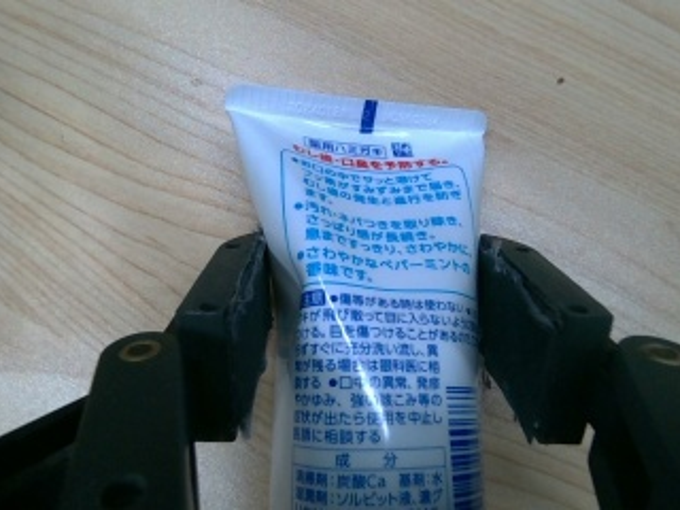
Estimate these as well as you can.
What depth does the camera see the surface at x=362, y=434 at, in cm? about 7.2 cm
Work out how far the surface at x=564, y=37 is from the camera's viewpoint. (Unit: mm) about 126 mm
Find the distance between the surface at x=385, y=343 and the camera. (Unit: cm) about 7.7 cm
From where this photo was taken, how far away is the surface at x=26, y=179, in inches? about 4.4 in
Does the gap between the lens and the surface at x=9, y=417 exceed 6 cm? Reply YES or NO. YES
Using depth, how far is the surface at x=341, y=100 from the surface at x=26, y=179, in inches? about 3.2 in
